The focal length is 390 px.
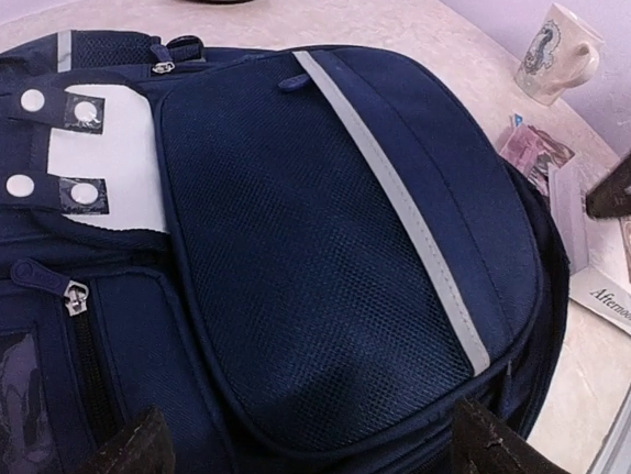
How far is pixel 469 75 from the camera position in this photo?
465 mm

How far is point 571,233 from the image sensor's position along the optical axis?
0.898 ft

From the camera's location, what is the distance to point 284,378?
0.448ft

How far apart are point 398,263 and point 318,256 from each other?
34 mm

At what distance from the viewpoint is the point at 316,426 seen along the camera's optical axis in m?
0.13

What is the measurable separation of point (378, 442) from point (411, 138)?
0.14 meters

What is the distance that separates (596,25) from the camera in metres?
0.48

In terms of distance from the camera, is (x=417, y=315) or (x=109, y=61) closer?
(x=417, y=315)

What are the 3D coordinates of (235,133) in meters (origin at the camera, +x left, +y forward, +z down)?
(0.042, 0.198, -0.055)

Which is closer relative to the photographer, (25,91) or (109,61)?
(25,91)

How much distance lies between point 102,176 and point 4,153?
0.06 meters

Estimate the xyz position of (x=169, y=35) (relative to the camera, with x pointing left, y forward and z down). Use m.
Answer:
(0.153, 0.352, -0.212)

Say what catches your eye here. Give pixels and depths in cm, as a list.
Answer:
- student bag [317, 256]: 15.9 cm
- cream mug [558, 53]: 42.5 cm

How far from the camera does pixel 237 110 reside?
209 mm

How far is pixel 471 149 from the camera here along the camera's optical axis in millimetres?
188

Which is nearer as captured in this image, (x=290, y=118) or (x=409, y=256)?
(x=409, y=256)

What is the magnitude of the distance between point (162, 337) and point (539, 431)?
244 mm

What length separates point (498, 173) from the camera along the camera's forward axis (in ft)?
0.61
